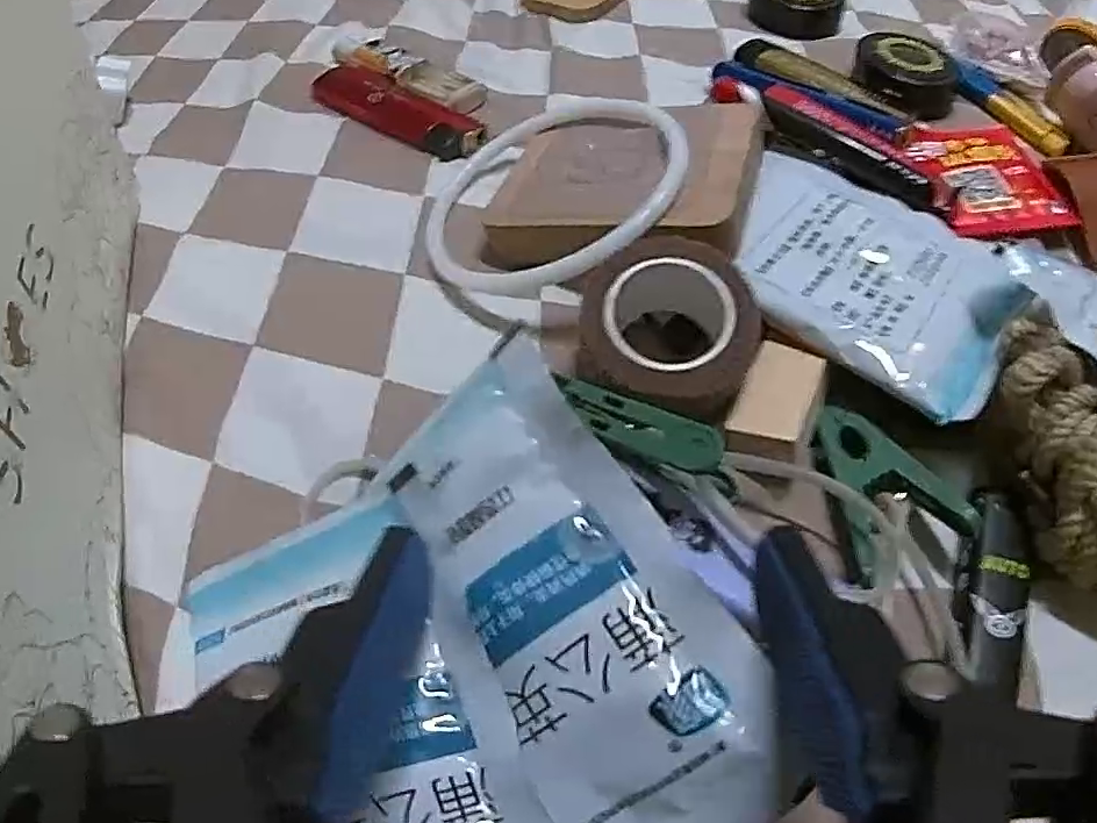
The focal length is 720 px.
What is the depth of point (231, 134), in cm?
24.3
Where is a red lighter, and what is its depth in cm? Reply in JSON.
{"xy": [350, 91], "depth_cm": 25.3}
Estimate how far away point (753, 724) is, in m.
0.096
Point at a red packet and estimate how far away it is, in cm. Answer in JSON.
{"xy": [996, 185], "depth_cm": 22.8}
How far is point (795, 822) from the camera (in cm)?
11.4
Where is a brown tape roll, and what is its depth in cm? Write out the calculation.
Pixel: (666, 316)
Opposite edges: (584, 291), (756, 351)
Span in pixels = √((756 - 584)² + (351 - 291)²) = 182 px
Physical span ≈ 4.2 cm
Distance = focal length × physical span / span in pixels = 720 × 4.2 / 182 = 16.6 cm
